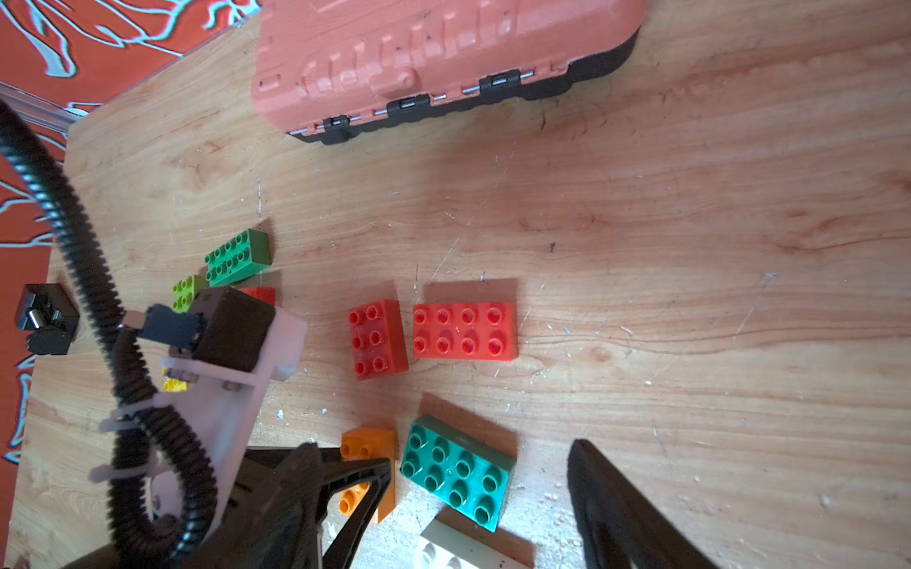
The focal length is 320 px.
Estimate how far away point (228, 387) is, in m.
0.133
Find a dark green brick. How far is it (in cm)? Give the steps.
Pixel: (463, 471)
Opposite edges: (406, 445), (505, 496)
Span in the image = √((505 − 406)² + (496 − 445)²) = 111 px
Actual span ≈ 6.2 cm
Depth = focal length × actual span ÷ span in the image = 320 × 6.2 ÷ 111 = 17.9 cm
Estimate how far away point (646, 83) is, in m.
0.181
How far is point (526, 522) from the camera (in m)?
0.183
